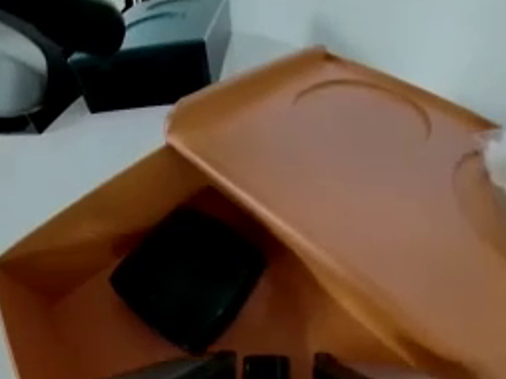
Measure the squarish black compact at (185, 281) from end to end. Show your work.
Real size ≈ 6.8 cm
Edge pixels: (147, 326), (232, 227)
Apparent size = sqrt((232 - 147)^2 + (326 - 227)^2) = 130 px
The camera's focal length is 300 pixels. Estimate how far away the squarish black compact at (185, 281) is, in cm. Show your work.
Distance = focal length * real size / apparent size = 300 * 6.8 / 130 = 15.7 cm
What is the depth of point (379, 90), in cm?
18.3
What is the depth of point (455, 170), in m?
0.133
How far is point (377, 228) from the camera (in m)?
0.116
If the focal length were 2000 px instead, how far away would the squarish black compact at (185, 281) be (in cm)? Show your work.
Distance = focal length * real size / apparent size = 2000 * 6.8 / 130 = 104.6 cm
